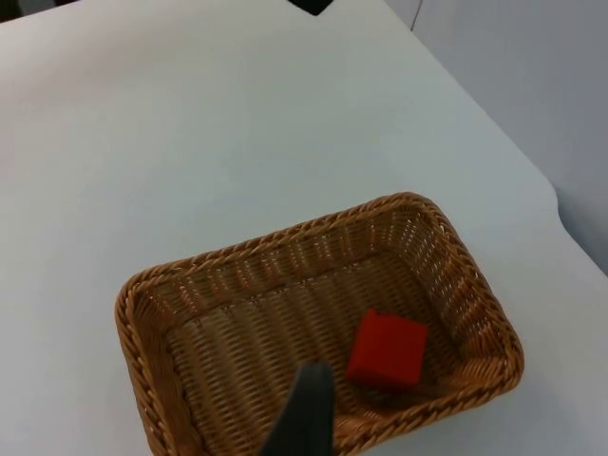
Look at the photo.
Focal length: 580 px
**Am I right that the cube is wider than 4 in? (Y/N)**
N

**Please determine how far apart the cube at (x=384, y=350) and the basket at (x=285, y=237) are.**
roughly 4.9 in

